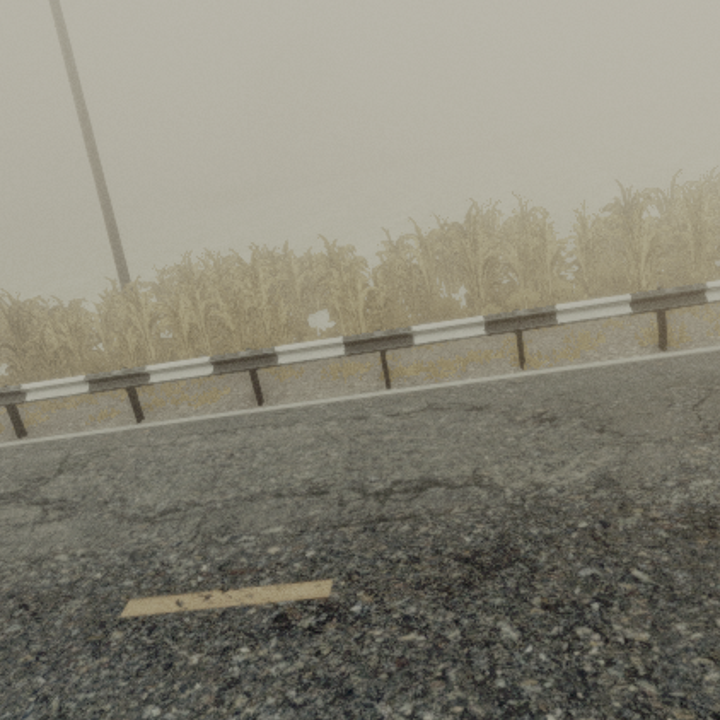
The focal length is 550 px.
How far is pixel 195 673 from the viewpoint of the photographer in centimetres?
422

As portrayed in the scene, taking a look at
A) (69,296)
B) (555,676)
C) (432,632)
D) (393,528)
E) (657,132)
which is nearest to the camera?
(555,676)

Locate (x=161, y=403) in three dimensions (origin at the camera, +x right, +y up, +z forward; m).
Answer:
(-3.34, -0.67, 9.46)

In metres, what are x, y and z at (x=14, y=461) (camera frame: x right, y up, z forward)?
(-4.88, -1.37, 8.13)

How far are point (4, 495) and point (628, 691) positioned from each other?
23.2 ft

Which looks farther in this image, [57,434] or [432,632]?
[57,434]

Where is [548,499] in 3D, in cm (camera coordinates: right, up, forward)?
(171, -122, 510)

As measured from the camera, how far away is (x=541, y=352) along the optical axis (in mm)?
8593

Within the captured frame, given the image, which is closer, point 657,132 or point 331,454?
point 331,454

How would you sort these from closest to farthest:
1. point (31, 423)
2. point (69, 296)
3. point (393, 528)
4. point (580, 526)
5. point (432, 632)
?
point (432, 632)
point (580, 526)
point (393, 528)
point (31, 423)
point (69, 296)

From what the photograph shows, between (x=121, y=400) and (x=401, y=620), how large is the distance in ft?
24.4

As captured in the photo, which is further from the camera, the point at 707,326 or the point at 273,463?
the point at 707,326

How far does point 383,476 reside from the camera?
5923 millimetres

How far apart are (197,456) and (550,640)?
4741 millimetres

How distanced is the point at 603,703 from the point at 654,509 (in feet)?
5.95

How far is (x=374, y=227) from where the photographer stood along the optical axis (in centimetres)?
2683

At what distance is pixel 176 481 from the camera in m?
6.67

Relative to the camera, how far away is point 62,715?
414cm

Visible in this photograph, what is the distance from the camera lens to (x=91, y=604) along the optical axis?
5043 mm

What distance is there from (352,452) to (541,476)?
2147 millimetres

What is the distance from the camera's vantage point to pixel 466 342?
9549 mm
